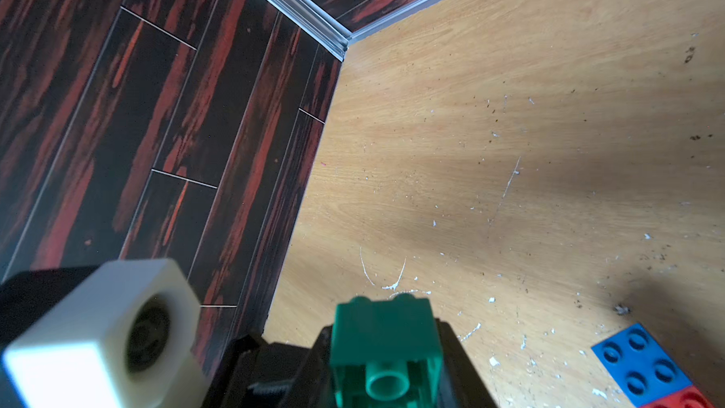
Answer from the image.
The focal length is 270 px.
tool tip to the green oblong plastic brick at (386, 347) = 0.8 in
